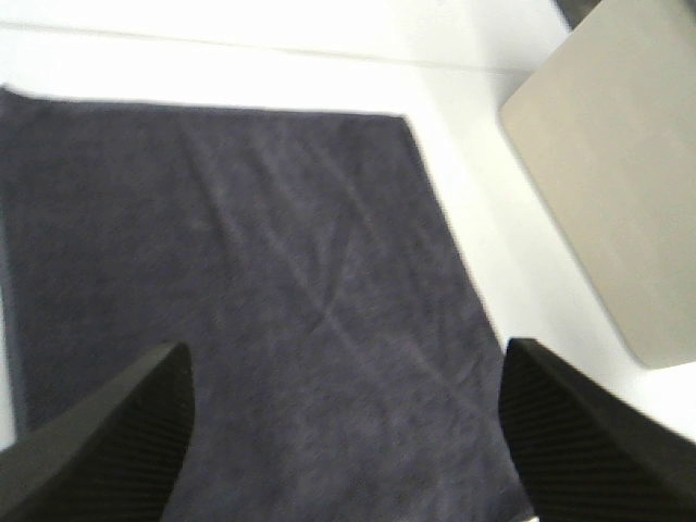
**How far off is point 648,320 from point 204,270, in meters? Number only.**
0.408

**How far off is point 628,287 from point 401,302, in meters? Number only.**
0.253

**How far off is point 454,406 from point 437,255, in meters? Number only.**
0.120

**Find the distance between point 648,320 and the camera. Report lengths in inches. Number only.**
19.7

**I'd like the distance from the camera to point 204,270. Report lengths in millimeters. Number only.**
330

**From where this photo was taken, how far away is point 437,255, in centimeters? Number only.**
43.4

